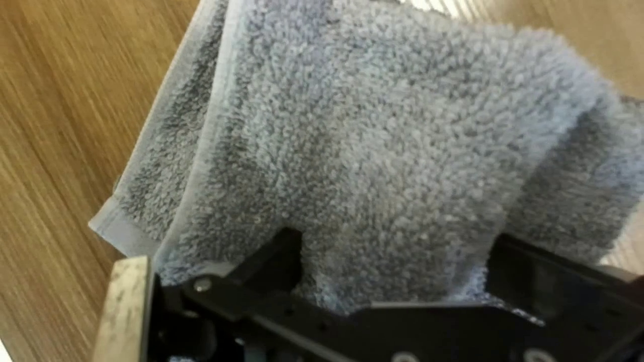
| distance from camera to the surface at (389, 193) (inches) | 5.0 |
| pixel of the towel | (377, 130) |
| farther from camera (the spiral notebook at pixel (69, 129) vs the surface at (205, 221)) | Not in view |
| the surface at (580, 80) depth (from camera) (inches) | 4.3 |
